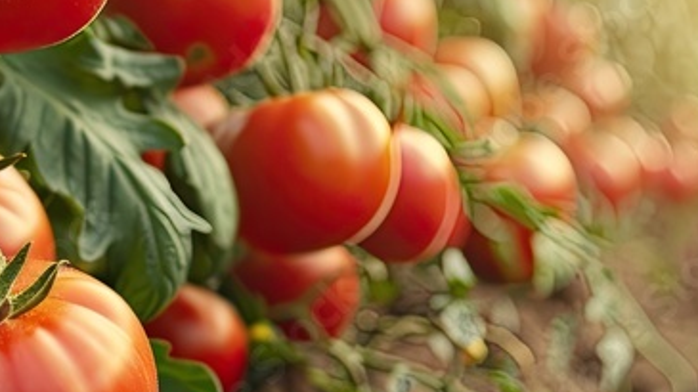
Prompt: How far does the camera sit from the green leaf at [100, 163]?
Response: Approx. 0.56 m.

